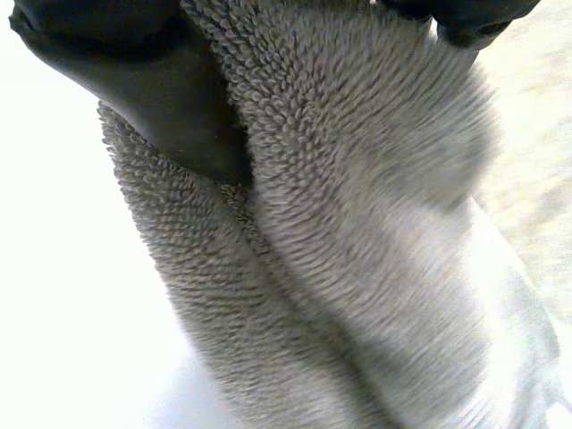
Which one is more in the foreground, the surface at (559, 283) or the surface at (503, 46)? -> the surface at (559, 283)
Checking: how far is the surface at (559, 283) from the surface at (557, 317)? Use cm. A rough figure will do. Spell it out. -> six centimetres
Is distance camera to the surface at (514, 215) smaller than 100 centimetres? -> yep
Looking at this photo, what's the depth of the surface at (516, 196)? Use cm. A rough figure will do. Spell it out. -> sixty-five centimetres
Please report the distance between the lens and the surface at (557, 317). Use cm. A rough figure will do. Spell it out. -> fifty-eight centimetres
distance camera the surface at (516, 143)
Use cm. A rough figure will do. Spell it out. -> sixty-six centimetres
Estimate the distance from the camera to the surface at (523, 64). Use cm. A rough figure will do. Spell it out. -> sixty-six centimetres
